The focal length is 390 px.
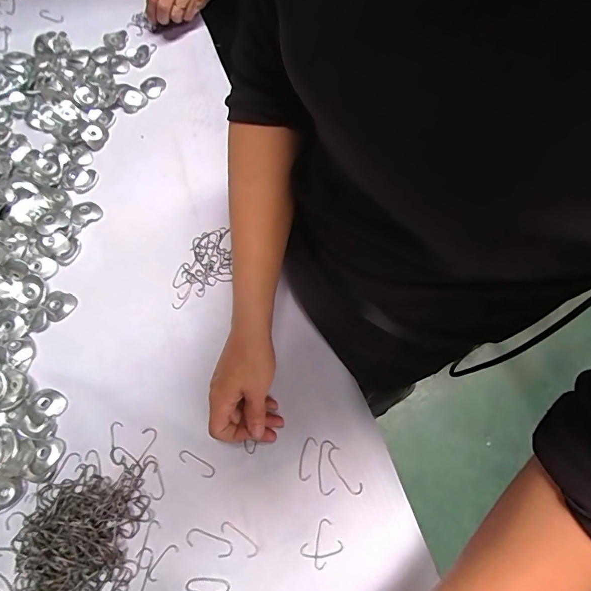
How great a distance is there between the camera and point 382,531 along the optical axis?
1.241ft

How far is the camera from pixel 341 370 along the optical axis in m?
0.43

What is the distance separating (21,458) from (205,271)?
0.27 meters

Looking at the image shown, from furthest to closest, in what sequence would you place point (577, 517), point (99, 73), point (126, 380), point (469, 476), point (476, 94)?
point (469, 476), point (99, 73), point (126, 380), point (577, 517), point (476, 94)

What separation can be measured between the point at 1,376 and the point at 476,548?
0.47 m

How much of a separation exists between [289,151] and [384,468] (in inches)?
12.51

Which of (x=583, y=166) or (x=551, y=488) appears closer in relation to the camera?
(x=583, y=166)

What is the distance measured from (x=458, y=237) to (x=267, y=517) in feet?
1.07

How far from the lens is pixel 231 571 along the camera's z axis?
37.3 cm

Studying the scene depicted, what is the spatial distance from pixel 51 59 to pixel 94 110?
0.448 ft

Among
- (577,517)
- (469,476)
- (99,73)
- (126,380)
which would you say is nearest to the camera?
(577,517)

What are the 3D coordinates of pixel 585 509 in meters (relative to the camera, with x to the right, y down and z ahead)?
(0.170, 0.125, 0.229)

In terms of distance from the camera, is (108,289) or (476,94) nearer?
(476,94)

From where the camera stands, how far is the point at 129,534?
1.260 feet

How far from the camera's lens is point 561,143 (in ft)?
0.55

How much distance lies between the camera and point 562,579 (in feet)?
0.78

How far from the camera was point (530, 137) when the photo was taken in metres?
0.18

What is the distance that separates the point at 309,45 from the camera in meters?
0.20

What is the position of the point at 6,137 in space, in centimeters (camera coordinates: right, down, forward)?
(-40.6, -22.2, 55.7)

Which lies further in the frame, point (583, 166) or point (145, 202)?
point (145, 202)

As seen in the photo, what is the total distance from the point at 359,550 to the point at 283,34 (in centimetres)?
42.1

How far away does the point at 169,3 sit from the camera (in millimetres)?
577

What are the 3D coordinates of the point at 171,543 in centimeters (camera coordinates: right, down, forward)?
(-11.9, 23.7, 38.2)
